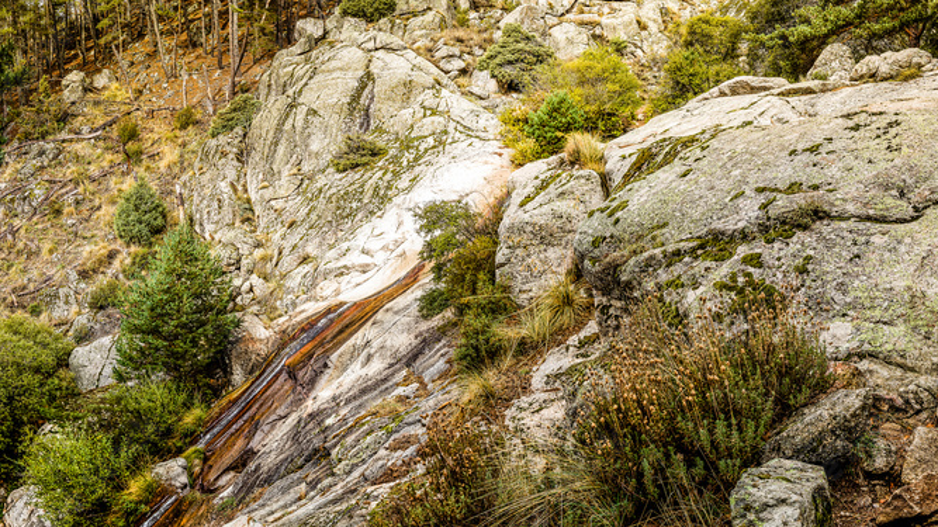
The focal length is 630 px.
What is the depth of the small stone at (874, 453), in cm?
360.2
